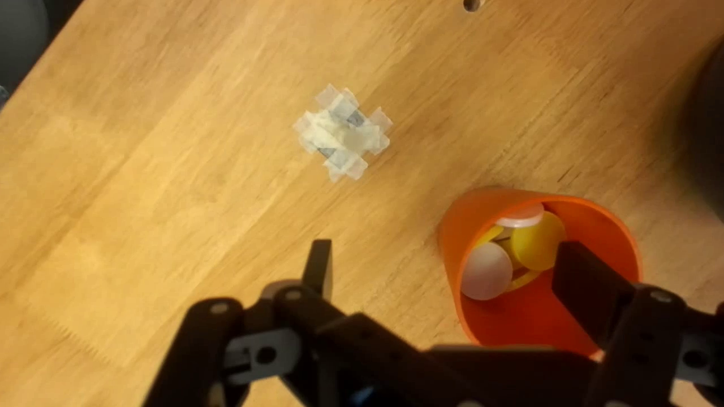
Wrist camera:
Q1. Say the depth of the discs at (534, 245).
A: 0.204 m
B: 0.384 m
C: 0.724 m
A1. A

Q2. Say the depth of point (220, 342).
A: 0.095 m
B: 0.192 m
C: 0.047 m
D: 0.024 m
A2. A

Q3. Say the depth of point (532, 31).
A: 0.709 m
B: 0.400 m
C: 0.226 m
A3. C

Q4. Say the depth of point (43, 169).
A: 0.392 m
B: 0.239 m
A4. B

Q5. Say the depth of point (82, 362).
A: 0.266 m
B: 0.142 m
A5. A

